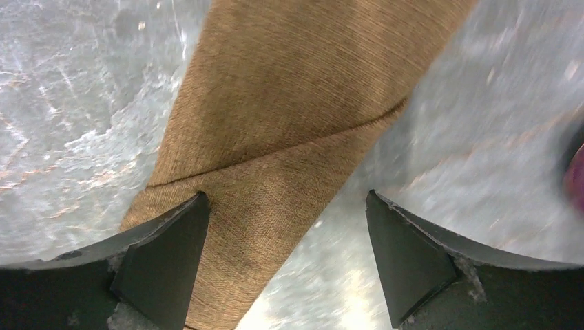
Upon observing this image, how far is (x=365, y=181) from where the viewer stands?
0.153 metres

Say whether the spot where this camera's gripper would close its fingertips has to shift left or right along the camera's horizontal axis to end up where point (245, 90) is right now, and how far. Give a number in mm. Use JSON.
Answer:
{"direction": "left", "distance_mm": 19}

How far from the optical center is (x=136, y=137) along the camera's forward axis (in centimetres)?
15.2

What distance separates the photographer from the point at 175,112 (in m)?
0.142

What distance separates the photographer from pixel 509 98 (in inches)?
5.30

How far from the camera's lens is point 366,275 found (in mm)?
173

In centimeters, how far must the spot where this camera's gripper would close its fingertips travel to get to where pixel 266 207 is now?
1.1

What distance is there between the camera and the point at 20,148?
0.520ft

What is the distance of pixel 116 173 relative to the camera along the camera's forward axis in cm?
16.0

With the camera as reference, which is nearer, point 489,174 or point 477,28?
point 477,28

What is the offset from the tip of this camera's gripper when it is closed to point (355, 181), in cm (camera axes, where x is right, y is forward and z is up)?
(3.5, 0.4, 0.9)

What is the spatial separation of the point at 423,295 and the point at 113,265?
84 mm

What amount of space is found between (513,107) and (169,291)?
6.44 inches

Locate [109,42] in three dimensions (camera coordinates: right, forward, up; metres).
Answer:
(-0.084, 0.137, 0.058)

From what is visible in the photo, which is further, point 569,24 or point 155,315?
point 569,24

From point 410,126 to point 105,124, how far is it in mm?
152

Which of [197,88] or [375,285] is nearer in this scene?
[197,88]

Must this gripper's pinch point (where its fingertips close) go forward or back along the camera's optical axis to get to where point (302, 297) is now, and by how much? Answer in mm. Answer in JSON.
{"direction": "forward", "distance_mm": 32}

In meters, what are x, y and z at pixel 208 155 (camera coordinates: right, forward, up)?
(-0.040, 0.145, 0.005)

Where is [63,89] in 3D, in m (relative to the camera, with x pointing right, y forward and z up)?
(-0.112, 0.146, 0.038)

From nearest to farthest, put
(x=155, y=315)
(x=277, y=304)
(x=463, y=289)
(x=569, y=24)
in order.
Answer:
1. (x=463, y=289)
2. (x=155, y=315)
3. (x=569, y=24)
4. (x=277, y=304)

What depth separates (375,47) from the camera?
0.422 feet

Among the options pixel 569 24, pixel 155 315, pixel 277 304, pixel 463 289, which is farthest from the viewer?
pixel 277 304

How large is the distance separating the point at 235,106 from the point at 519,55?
127mm

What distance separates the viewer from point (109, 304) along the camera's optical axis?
0.222ft

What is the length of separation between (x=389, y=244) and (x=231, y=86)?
0.314 ft
